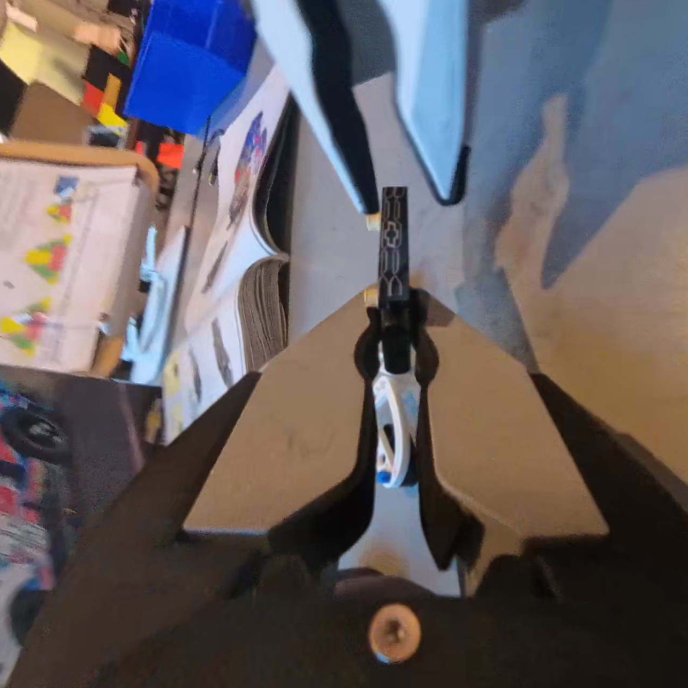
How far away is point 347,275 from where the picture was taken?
0.242 metres

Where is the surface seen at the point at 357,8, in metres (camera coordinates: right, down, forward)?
(0.005, -0.105, 0.133)

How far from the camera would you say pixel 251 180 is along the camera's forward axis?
40.8cm

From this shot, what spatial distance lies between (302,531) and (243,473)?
15 millimetres

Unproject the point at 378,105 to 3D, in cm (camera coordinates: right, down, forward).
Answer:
(2.3, -14.1, 25.0)

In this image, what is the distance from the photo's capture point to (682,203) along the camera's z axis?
0.101 m

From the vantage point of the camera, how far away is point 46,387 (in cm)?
41.4

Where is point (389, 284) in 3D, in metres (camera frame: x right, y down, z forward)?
(0.013, -0.016, 0.112)

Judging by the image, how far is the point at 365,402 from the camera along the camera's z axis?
0.291 ft

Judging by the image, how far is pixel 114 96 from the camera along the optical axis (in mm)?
2248

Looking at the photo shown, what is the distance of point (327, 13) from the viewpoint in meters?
0.123

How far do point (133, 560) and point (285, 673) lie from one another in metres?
0.029

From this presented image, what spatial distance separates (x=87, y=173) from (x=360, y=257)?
525mm

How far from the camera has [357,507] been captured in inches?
2.90

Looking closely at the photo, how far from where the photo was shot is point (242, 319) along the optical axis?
10.94 inches

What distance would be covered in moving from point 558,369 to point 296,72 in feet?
0.386
